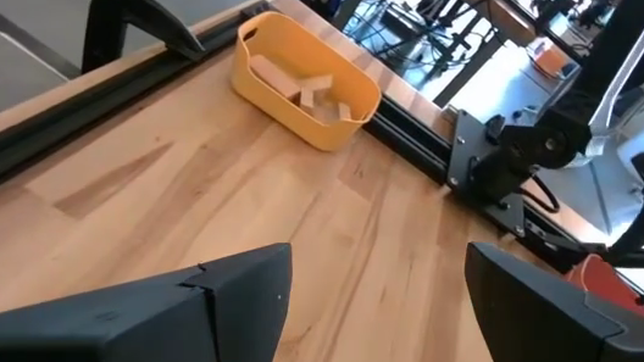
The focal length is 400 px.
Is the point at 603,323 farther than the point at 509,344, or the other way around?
the point at 509,344

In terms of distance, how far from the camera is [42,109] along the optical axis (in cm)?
28.8

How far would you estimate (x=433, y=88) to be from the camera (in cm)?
249.8

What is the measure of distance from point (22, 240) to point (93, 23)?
230 millimetres

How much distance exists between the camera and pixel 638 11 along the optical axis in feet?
1.243

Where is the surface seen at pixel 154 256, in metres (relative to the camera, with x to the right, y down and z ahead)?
(-0.114, 0.052, 0.274)

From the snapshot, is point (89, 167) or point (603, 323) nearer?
point (603, 323)

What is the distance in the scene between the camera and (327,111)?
0.439 m

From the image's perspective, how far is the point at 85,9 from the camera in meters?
1.587

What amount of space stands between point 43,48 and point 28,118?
54.40 inches

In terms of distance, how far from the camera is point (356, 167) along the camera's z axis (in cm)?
44.1

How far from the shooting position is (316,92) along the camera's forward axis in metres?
0.439

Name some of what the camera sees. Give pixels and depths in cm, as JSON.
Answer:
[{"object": "black frame rail", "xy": [132, 77], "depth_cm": 34.8}]

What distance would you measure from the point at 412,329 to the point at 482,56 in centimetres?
150.8

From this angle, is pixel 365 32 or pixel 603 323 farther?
pixel 365 32

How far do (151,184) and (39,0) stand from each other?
5.350ft

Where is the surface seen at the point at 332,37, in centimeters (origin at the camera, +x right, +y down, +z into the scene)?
(1.7, -22.0, 61.1)

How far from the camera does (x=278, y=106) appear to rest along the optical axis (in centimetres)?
40.3
